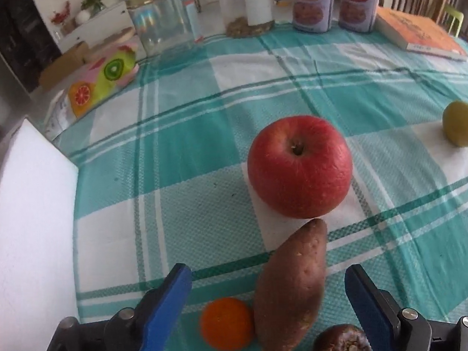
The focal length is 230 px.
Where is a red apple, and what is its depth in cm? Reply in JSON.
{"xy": [300, 165], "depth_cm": 12.0}
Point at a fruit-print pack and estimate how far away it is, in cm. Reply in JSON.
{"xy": [101, 78], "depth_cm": 22.0}
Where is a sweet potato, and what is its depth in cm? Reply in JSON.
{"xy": [293, 293], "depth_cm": 10.0}
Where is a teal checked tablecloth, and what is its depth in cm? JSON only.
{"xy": [400, 167], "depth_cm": 17.6}
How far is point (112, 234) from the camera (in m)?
0.165
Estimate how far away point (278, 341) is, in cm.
9.9
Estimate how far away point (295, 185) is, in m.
0.122
